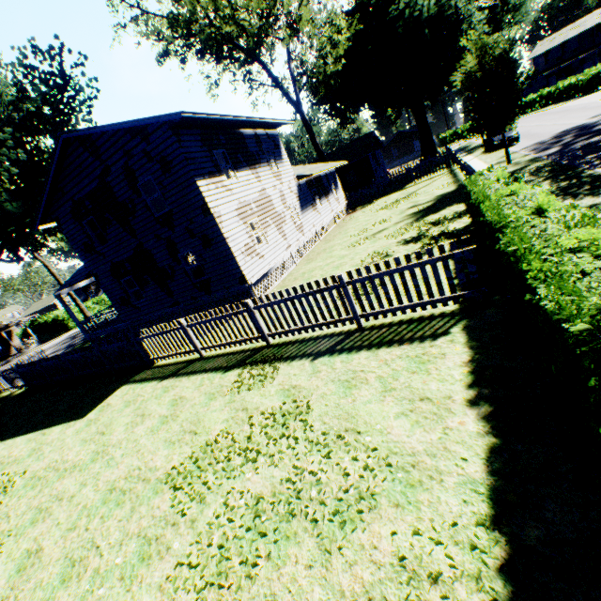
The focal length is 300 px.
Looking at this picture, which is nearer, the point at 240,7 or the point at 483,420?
the point at 483,420

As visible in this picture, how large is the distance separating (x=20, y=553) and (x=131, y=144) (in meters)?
13.6

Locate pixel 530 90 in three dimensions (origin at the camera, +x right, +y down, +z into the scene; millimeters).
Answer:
(45175, -41295, 59125)

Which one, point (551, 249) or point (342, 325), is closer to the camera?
point (551, 249)

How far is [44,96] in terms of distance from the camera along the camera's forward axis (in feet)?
63.0

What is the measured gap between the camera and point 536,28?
78.4 m

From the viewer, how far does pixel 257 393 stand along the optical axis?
7375 millimetres

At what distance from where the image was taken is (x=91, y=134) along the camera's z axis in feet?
43.6

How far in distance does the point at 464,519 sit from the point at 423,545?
1.74ft

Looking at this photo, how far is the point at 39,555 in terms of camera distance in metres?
5.54

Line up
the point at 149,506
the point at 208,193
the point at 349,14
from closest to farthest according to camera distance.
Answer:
the point at 149,506, the point at 208,193, the point at 349,14

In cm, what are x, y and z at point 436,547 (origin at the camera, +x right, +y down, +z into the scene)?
(145, 264, 322)

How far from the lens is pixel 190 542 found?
450 centimetres

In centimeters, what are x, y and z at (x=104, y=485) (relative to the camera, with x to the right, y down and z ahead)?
(-433, 408, 665)

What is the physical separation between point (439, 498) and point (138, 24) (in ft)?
136

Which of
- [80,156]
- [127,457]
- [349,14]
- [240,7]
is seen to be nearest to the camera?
[127,457]

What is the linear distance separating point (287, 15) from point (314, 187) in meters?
21.1

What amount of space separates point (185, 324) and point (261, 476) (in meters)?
7.06

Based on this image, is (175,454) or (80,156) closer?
(175,454)

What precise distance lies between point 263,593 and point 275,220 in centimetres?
1614

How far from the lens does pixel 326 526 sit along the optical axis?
3885 millimetres

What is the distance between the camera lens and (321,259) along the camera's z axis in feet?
56.6

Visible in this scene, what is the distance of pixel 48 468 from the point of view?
8.44 metres
